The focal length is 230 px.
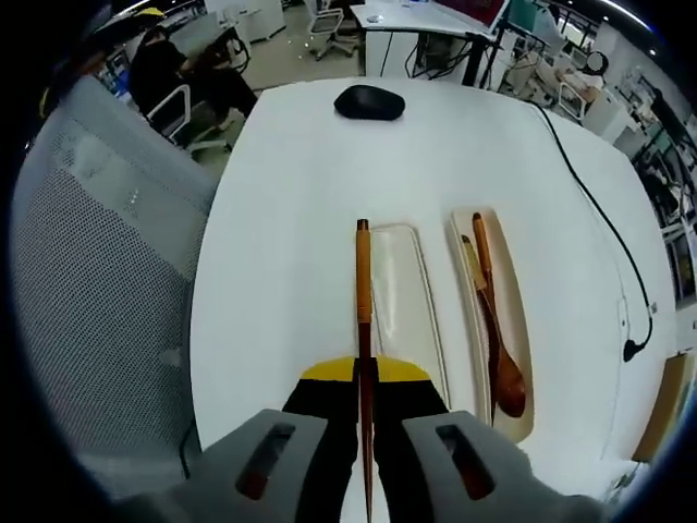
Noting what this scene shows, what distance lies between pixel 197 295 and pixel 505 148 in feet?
1.436

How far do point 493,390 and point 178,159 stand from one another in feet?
1.317

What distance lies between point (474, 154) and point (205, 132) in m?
1.769

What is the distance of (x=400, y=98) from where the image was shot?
0.889ft

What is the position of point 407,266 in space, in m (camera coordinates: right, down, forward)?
(0.042, 0.010, 0.203)

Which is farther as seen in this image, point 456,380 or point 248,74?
point 248,74

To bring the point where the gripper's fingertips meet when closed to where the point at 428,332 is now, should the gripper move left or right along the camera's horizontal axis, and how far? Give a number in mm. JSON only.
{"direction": "right", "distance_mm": 46}

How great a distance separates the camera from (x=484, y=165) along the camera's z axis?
0.814 ft

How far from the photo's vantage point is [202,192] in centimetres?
23.4

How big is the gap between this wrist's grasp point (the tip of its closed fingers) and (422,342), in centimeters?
6.7

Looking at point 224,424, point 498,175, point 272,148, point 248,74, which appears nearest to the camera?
point 224,424

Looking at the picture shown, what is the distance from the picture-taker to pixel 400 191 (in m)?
0.233

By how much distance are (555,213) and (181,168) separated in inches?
18.81

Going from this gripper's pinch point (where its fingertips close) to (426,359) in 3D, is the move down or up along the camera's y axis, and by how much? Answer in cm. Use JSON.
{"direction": "down", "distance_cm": 3.2}

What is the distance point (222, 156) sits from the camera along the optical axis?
1.266 meters

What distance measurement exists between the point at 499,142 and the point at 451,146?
0.305 ft

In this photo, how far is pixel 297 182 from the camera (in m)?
0.241

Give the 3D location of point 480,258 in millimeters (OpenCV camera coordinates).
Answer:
(113, 4, 196)

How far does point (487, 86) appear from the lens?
124.0 centimetres

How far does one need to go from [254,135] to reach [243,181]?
0.299 feet

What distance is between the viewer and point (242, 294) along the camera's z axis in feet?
0.645

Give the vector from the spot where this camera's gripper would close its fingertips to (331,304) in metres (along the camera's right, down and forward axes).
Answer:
(-0.036, -0.013, 0.065)

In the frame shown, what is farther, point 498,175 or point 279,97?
point 279,97

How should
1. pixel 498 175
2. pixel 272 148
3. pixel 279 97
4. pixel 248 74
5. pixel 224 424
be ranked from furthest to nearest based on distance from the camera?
1. pixel 248 74
2. pixel 279 97
3. pixel 272 148
4. pixel 498 175
5. pixel 224 424

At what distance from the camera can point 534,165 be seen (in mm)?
253

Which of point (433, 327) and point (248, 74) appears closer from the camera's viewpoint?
point (433, 327)

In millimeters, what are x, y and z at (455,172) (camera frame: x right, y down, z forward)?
(112, -96, 242)
